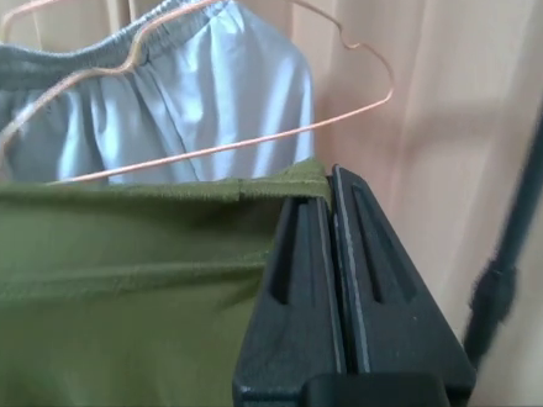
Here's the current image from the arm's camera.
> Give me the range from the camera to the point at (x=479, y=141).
Roughly 0.500 m
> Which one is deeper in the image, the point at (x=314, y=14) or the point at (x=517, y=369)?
The point at (x=517, y=369)
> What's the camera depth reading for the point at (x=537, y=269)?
Roughly 0.552 m
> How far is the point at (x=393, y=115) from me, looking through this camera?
Roughly 0.523 m
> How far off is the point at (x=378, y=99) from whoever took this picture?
Roughly 0.519 m
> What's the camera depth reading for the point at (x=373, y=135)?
Roughly 0.545 m
